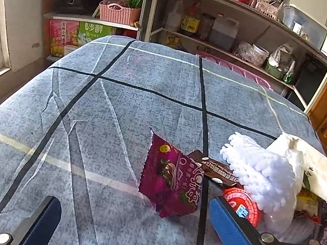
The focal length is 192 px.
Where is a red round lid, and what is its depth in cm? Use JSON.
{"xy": [242, 203], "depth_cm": 12.9}
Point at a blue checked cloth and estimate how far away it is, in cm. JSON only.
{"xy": [76, 162], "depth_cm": 17.0}
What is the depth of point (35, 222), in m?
0.077
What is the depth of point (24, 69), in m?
1.083
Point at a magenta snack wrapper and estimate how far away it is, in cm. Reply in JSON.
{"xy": [168, 183], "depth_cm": 12.9}
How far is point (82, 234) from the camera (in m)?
0.128
